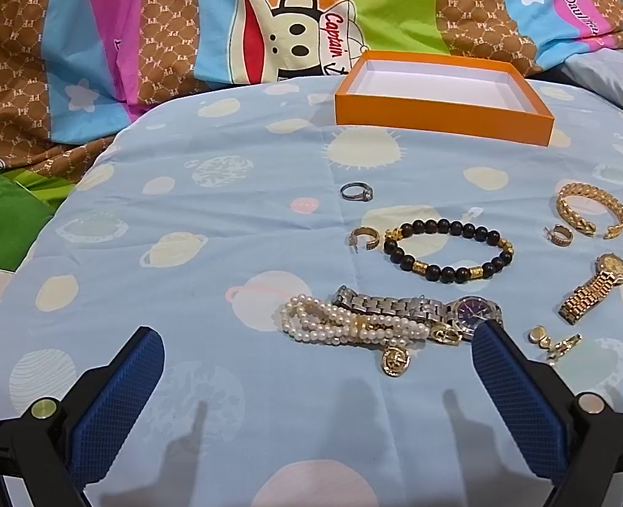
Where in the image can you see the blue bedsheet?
(204, 246)

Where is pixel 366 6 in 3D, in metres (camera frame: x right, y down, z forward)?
(0.086, -0.379, 0.493)

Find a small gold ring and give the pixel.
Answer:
(363, 237)

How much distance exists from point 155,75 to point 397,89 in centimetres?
37.8

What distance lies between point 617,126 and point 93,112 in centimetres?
76.3

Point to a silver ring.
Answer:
[356, 191]

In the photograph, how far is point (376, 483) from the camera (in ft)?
0.407

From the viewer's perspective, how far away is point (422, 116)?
1.007 feet

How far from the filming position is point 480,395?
0.145 metres

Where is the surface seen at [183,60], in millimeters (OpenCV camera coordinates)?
(-200, -293, 507)

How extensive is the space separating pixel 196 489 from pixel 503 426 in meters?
0.126

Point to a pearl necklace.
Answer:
(333, 329)

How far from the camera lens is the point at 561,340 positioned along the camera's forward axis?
15.4 centimetres

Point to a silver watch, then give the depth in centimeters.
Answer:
(414, 307), 17.4 centimeters

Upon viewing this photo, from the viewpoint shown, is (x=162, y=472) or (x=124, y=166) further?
(x=124, y=166)

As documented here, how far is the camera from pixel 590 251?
0.194m

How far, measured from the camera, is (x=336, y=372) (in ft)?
0.536

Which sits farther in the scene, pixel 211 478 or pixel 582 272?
pixel 582 272

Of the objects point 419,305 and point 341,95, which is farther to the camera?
point 341,95

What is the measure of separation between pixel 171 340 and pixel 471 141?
0.278 m

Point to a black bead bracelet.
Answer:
[447,249]

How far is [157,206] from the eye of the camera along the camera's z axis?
271mm

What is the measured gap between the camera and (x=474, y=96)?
39.2 cm
